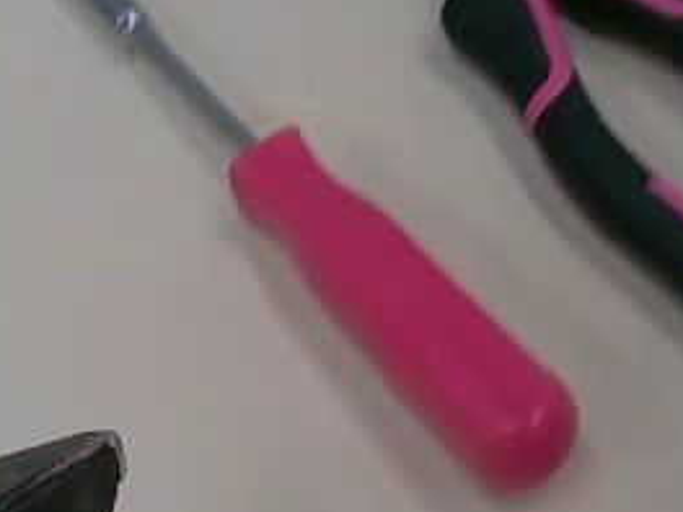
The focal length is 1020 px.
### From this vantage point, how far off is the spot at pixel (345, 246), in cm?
18.4cm.

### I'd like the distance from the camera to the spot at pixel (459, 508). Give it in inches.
6.8in.

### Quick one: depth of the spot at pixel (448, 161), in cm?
21.4cm.

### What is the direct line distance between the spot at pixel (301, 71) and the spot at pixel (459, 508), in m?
0.107m.

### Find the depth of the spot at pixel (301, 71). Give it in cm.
23.2cm.

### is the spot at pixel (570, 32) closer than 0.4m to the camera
Yes.

